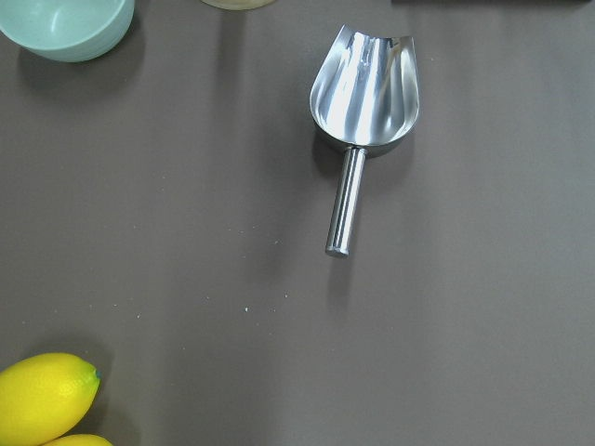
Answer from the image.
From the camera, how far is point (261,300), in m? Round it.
Close to 0.38 m.
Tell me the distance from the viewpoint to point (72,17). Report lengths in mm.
I'd say 450 mm.
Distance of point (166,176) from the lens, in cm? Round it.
Looks like 41 cm.
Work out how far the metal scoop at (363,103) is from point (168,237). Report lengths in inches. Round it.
approx 9 in
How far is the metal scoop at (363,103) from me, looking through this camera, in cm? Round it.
That's 40 cm.
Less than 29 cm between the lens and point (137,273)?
No
